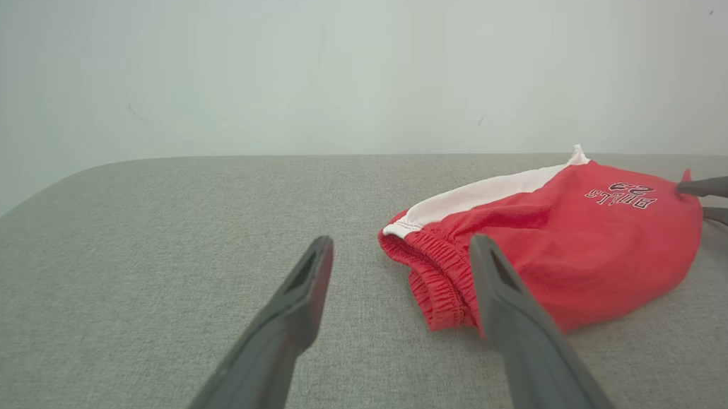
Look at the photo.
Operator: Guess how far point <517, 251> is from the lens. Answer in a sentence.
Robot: I'd say 210 mm.
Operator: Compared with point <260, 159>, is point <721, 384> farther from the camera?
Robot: No.
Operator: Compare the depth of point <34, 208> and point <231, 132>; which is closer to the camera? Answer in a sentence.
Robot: Point <34, 208> is in front.
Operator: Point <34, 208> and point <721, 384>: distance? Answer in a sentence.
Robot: That's roughly 634 mm.
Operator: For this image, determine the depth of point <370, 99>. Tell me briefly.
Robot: About 605 mm.
